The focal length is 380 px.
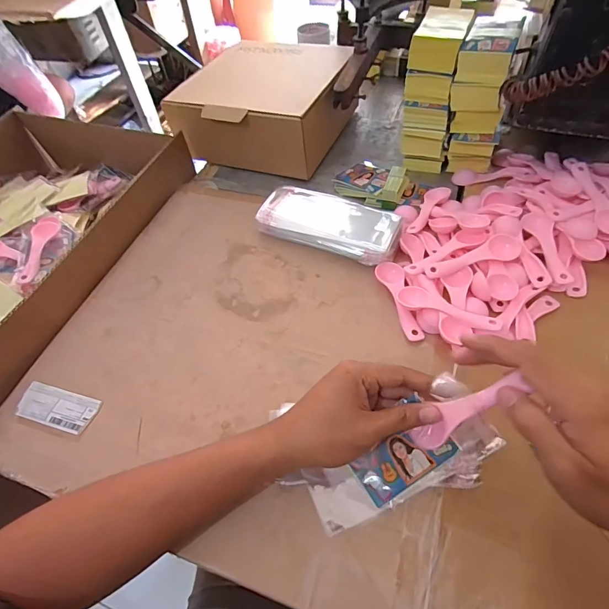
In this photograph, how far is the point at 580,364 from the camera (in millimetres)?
395

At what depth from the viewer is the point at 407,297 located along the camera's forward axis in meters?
0.441

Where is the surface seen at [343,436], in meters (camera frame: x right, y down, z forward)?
(0.031, 0.104, 0.301)

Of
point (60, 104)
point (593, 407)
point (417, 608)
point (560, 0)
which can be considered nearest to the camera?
point (593, 407)

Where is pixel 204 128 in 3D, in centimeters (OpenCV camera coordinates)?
(-16.1, -28.4, 61.3)

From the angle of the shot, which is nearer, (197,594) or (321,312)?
(321,312)

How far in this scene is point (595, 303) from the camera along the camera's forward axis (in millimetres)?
438

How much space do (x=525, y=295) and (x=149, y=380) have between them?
0.434 meters

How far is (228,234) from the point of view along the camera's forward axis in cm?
55.2

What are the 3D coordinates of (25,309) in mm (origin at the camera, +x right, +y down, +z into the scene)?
(-318, 5, 433)

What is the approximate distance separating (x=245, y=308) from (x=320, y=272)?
10.9 centimetres

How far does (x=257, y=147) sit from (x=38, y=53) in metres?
1.713

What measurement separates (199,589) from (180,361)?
33.1cm

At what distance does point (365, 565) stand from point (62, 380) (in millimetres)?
381

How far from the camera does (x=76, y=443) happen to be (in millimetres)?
400

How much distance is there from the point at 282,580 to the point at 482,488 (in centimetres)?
19.1

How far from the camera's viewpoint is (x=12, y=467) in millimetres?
398

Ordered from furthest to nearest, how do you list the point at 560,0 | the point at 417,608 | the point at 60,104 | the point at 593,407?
the point at 60,104, the point at 560,0, the point at 417,608, the point at 593,407

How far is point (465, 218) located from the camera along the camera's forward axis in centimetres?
48.2

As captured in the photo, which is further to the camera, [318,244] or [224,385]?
[318,244]

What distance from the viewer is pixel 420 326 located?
43.5 centimetres

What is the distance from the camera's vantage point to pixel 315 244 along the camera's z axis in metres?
0.511

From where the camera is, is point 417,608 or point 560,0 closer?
point 417,608
